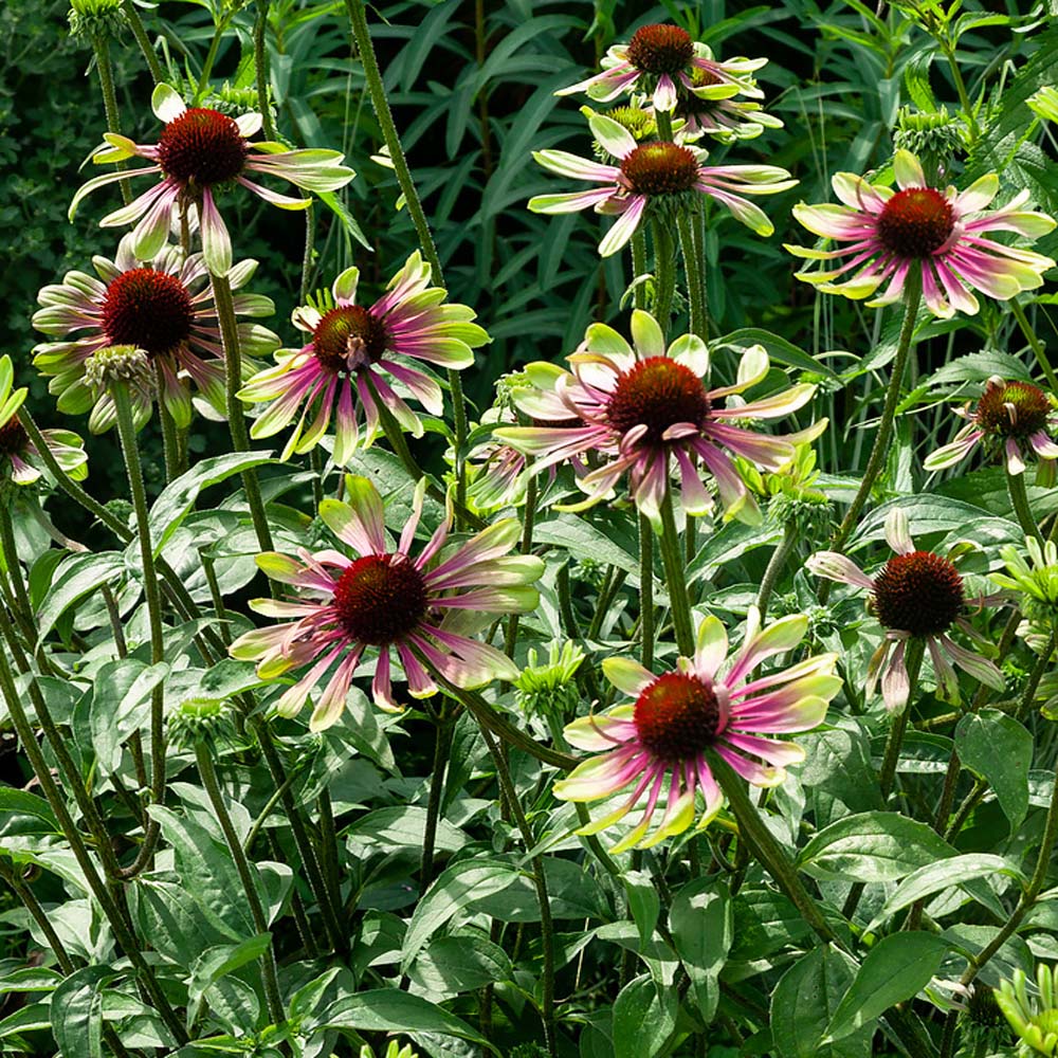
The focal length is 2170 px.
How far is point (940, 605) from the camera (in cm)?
74.7
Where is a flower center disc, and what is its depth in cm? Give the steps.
Location: (657, 398)
Edges: (606, 407), (705, 389)
Size in the image = sqrt((705 - 606)^2 + (407 - 389)^2) = 101 px
Real size: about 3.0 cm
Depth = focal length * real size / size in the image = 2170 * 3.0 / 101 = 64.5 cm
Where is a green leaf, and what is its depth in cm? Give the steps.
Location: (399, 1016)
Edges: (333, 1005), (498, 1052)
Size in the image = sqrt((498 - 333)^2 + (1052 - 1005)^2) = 172 px
Real size: about 5.9 cm
Depth = focal length * real size / size in the image = 2170 * 5.9 / 172 = 74.4 cm
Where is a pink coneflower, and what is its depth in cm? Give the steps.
Location: (654, 420)
Edges: (514, 398), (813, 433)
Size in the image = sqrt((813 - 514)^2 + (433 - 398)^2) = 301 px
Real size: about 9.0 cm
Depth = focal length * real size / size in the image = 2170 * 9.0 / 301 = 64.9 cm
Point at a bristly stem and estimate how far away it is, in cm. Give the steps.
Location: (148, 594)
Edges: (123, 381), (151, 844)
Size in the image = sqrt((151 - 123)^2 + (844 - 381)^2) = 464 px
Real size: about 15.5 cm
Depth = focal length * real size / size in the image = 2170 * 15.5 / 464 = 72.5 cm
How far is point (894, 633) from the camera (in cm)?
74.8
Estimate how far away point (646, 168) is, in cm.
74.5
